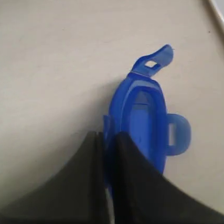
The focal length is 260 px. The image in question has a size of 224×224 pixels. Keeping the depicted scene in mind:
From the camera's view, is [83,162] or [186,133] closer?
[83,162]

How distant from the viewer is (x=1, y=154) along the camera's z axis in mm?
170

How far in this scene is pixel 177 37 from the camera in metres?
0.219

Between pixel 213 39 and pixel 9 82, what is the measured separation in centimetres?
17.5

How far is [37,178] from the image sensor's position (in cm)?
17.6

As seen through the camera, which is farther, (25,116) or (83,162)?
(25,116)

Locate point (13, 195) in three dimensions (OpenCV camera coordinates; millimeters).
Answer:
(-62, 53, 170)

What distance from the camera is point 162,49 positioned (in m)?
0.213

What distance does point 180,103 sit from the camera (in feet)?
0.705

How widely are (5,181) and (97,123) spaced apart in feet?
0.235

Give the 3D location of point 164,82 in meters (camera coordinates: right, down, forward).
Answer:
(0.044, -0.024, 0.213)

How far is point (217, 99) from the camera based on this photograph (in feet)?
0.739

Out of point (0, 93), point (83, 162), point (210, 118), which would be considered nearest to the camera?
point (83, 162)

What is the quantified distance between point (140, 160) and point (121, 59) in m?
0.123

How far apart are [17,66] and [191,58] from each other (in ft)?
0.467

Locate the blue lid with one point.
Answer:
(143, 122)

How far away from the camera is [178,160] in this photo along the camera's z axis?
0.210m

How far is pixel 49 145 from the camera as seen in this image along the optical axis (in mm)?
179
